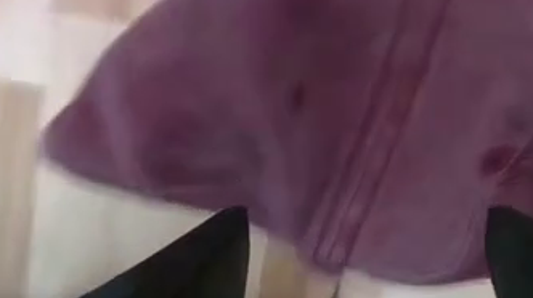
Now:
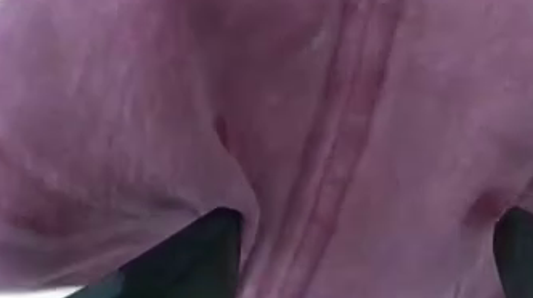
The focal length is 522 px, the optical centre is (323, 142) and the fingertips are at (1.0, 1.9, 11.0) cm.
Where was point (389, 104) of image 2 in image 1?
[432, 91]
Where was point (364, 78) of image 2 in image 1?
[409, 72]
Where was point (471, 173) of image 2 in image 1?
[485, 137]
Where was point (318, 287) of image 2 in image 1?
[368, 224]
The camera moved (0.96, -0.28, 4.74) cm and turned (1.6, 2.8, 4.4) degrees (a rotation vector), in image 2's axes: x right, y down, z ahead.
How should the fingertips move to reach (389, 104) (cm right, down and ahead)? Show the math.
In image 1: (432, 91)
Lens distortion: small
With the camera's turn undone = (432, 91) rotated by (-1.6, -2.8, -4.4) degrees = (402, 99)
Parallax in x = 402 - 389 = 13 px
Pixels from centre = 402 - 323 = 79 px
Depth = (focal length * move right - pixels from centre * move ahead) / parallax = (522 * 0.96 - 79 * 4.74) / 13 = (501.12 - 374.46) / 13 = 126.66 / 13 = 9.7 cm
Right of the camera = (x - centre x) * depth / focal length = (389 - 323) * 9.7 / 522 = 1.2 cm
Down from the camera = (y - centre y) * depth / focal length = (104 - 142) * 9.7 / 522 = -0.7 cm
From the fingertips = (right, down, depth) - fingertips = (1.2, -0.7, 9.7) - (1.0, 1.9, 11.0) = (0.2, -2.6, -1.3) cm
Is that point where the fingertips would close? no
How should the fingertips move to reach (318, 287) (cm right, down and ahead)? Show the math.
In image 1: (368, 224)
Lens distortion: small
With the camera's turn undone = (368, 224) rotated by (-1.6, -2.8, -4.4) degrees = (349, 236)
Parallax in y = 236 - 287 = -51 px
Pixels from centre = 236 - 142 = 94 px
Depth = (focal length * move down - pixels from centre * move ahead) / parallax = (522 * (-0.28) - 94 * 4.74) / (-51) = (-146.16 - 445.56) / (-51) = -591.72 / (-51) = 11.6 cm
Right of the camera = (x - centre x) * depth / focal length = (318 - 323) * 11.6 / 522 = -0.1 cm
Down from the camera = (y - centre y) * depth / focal length = (287 - 142) * 11.6 / 522 = 3.2 cm
From the fingertips = (right, down, depth) - fingertips = (-0.1, 3.2, 11.6) - (1.0, 1.9, 11.0) = (-1.1, 1.3, 0.6) cm
Is that point where the fingertips would close? maybe
